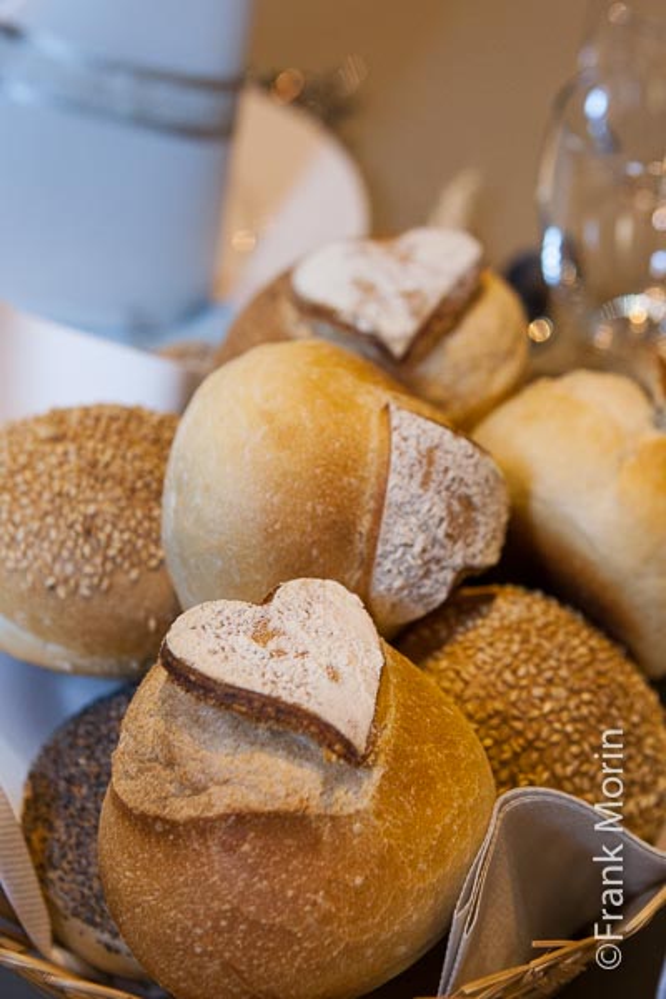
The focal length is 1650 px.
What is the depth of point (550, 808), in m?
0.38
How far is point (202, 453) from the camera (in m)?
0.41
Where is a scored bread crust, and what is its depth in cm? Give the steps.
Location: (290, 843)
Edges: (104, 876), (490, 810)
Span in the image = sqrt((490 - 104)^2 + (876 - 810)^2) = 392 px
Actual span ≈ 8.5 cm
Distance = focal length * actual span / span in the image = 1650 * 8.5 / 392 = 35.8 cm
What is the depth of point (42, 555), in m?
0.43
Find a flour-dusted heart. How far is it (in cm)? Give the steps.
Location: (433, 516)
Edges: (413, 620), (450, 428)
Span in the image = sqrt((450 - 413)^2 + (620 - 428)^2) = 196 px
Actual span ≈ 4.9 cm
Distance = focal length * actual span / span in the image = 1650 * 4.9 / 196 = 41.3 cm
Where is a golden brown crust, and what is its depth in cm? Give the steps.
Location: (310, 483)
Edges: (170, 463), (503, 513)
Span in the image = sqrt((503 - 170)^2 + (513 - 463)^2) = 337 px
Actual span ≈ 8.3 cm
Distance = focal length * actual span / span in the image = 1650 * 8.3 / 337 = 40.6 cm
